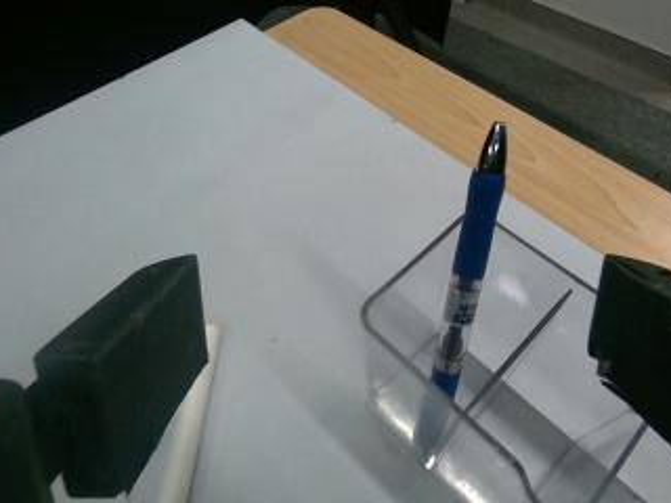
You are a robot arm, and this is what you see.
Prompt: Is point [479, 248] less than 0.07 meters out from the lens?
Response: no

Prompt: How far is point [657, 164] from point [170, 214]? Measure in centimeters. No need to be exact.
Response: 131 centimeters

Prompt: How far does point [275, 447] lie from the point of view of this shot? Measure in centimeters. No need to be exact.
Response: 22 centimeters

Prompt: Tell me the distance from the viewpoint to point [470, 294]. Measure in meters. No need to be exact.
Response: 0.16 meters

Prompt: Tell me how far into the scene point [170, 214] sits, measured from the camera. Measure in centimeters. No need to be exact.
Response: 30 centimeters

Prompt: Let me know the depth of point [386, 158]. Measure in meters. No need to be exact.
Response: 0.32 meters

